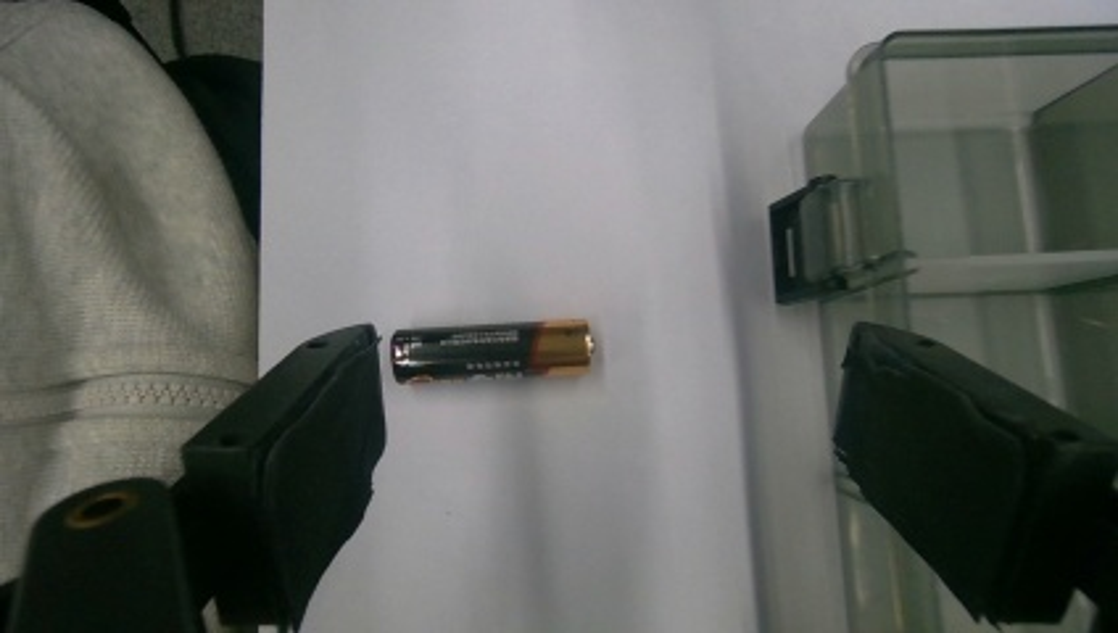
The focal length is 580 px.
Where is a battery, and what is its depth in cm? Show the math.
Pixel: (491, 352)
Endpoints: (391, 354), (594, 346)
Apparent size = √((594 - 391)² + (354 - 346)²) = 203 px
Real size ≈ 5.0 cm
Depth = focal length × real size / apparent size = 580 × 5.0 / 203 = 14.3 cm
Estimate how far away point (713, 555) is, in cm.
14.9
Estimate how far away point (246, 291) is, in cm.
18.8
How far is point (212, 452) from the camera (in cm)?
6.0
